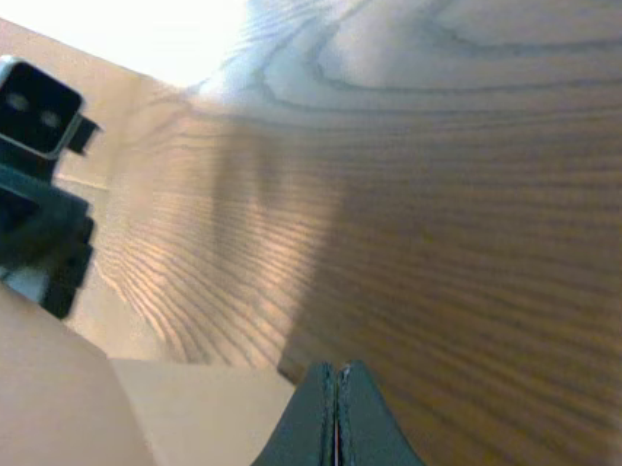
1. For this image, determine the depth of the spot at pixel (268,246).
A. 16 cm
B. 144 cm
C. 69 cm
D. 33 cm
D
2. For this image, determine the depth of the spot at pixel (96,337).
A. 119 cm
B. 24 cm
C. 41 cm
D. 70 cm
D
3. For this image, determine the depth of the spot at pixel (389,383).
A. 12 cm
B. 21 cm
C. 36 cm
D. 7 cm
B
4. For this image, determine the depth of the spot at pixel (58,88).
A. 27 cm
B. 18 cm
A
